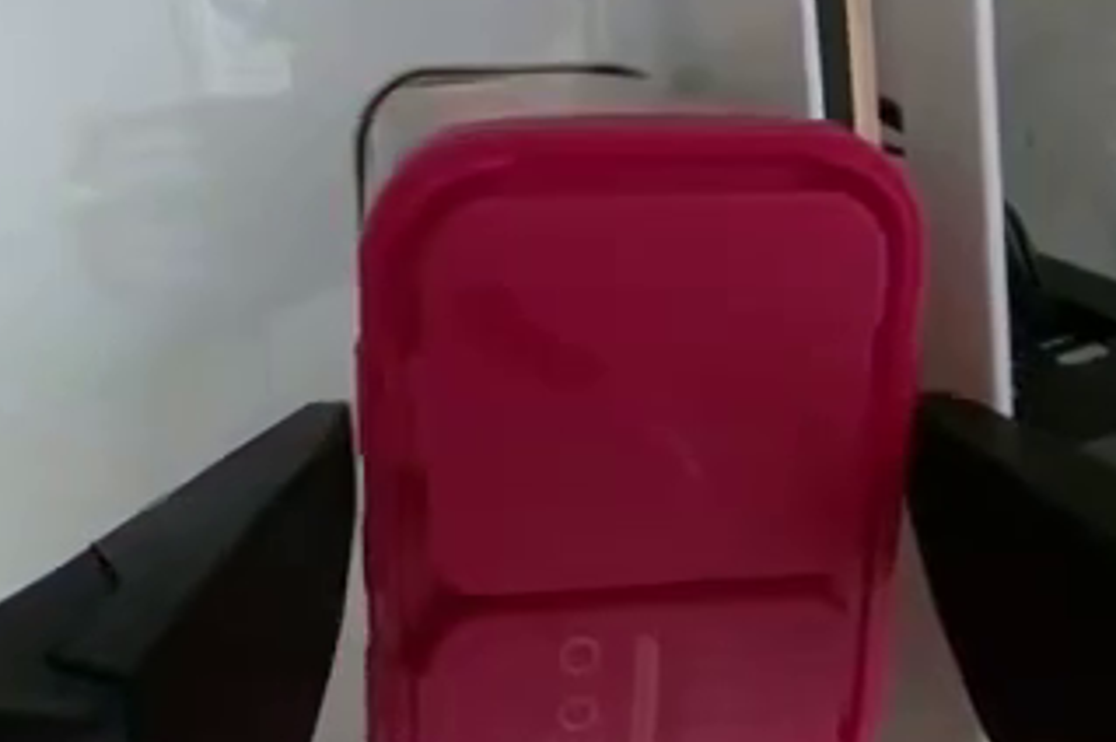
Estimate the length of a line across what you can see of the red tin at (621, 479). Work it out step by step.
Physical size ≈ 4.5 cm
Edges: (365, 479), (904, 479)
Apparent size = 904 - 365 = 539 px
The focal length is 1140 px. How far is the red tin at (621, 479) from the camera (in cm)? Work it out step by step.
Depth = focal length * physical size / apparent size = 1140 * 4.5 / 539 = 9.5 cm
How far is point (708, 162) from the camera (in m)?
0.087
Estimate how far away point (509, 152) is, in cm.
8.6
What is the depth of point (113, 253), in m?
0.165
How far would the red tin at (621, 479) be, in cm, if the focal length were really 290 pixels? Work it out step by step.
Depth = focal length * physical size / apparent size = 290 * 4.5 / 539 = 2.4 cm
